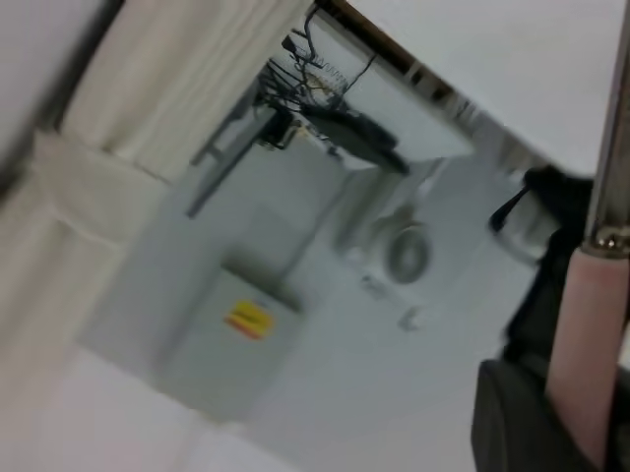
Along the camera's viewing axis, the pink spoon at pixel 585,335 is 0.104 metres out.
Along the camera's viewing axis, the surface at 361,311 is 2.923 metres out.
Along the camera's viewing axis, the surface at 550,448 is 0.091 metres out.
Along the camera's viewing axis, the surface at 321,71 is 1.373 metres out.
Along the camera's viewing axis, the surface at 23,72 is 0.586 metres out.
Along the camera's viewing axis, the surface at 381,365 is 2.951 metres out.
